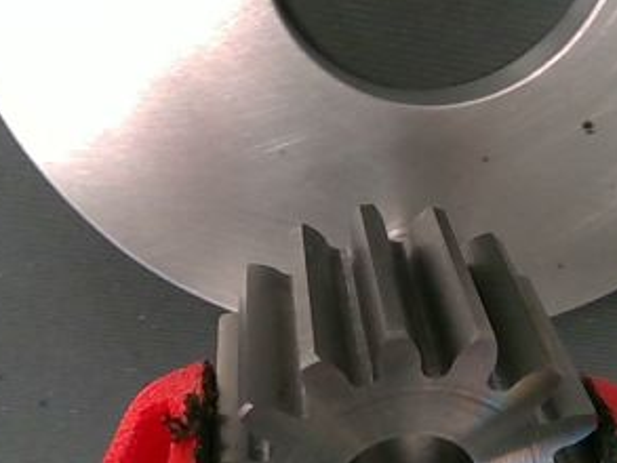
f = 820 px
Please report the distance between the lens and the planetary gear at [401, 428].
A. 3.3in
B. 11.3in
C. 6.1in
A.
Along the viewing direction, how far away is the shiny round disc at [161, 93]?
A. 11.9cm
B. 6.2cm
A.
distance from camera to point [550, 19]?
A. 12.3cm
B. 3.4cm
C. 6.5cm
A.
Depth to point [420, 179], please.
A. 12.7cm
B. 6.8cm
A.
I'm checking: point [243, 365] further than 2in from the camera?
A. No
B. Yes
B.
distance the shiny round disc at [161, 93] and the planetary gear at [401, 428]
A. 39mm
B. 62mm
B.
